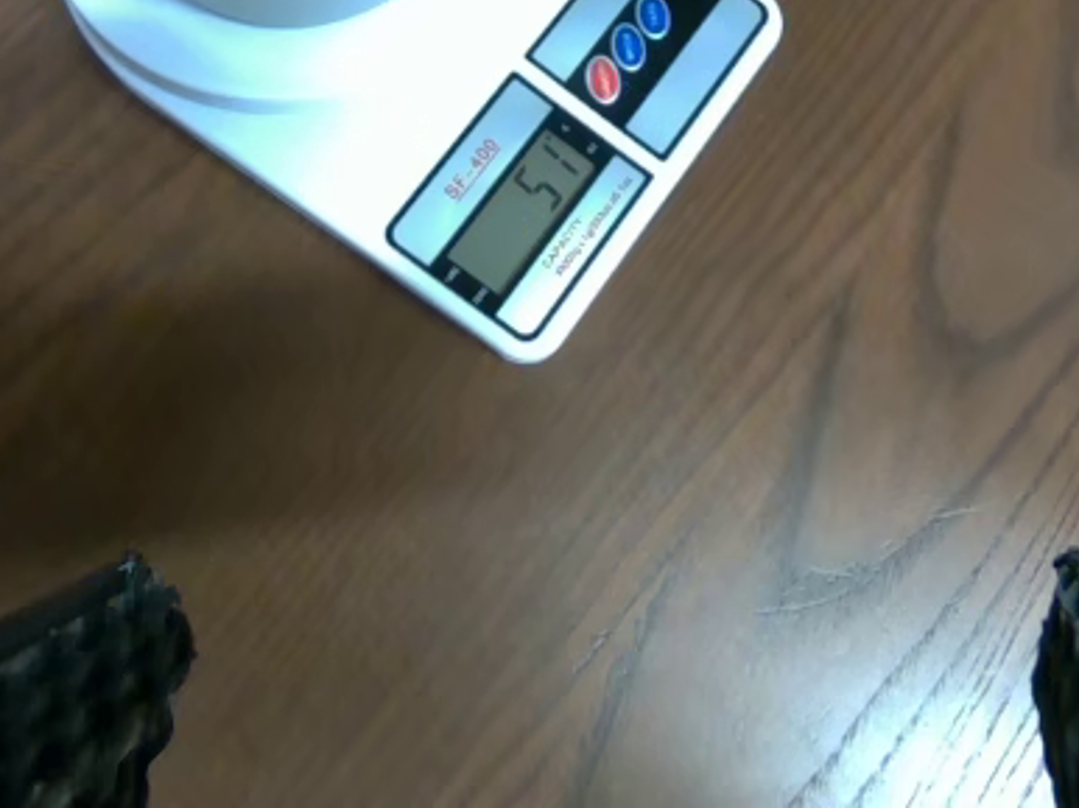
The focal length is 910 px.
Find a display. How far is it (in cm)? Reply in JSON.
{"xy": [540, 188], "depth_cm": 28.1}
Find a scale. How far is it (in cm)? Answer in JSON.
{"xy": [479, 124], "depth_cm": 28.0}
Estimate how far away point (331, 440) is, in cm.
27.5
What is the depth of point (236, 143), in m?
0.268
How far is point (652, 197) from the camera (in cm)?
28.9
